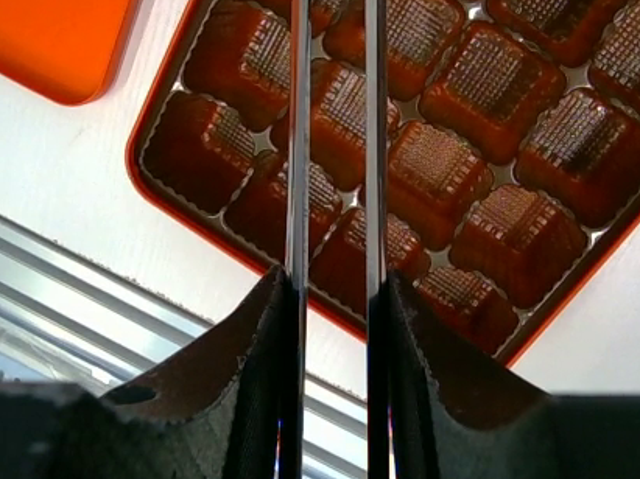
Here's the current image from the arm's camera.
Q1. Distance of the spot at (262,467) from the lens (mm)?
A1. 79 millimetres from the camera.

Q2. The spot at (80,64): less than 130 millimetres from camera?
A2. No

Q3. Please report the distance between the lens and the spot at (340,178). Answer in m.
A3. Estimated at 0.248 metres.

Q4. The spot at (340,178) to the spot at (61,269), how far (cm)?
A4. I get 19.9 centimetres.

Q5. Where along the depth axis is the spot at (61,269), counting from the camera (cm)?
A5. Estimated at 36.2 centimetres.

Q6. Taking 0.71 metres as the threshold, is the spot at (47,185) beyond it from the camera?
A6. No

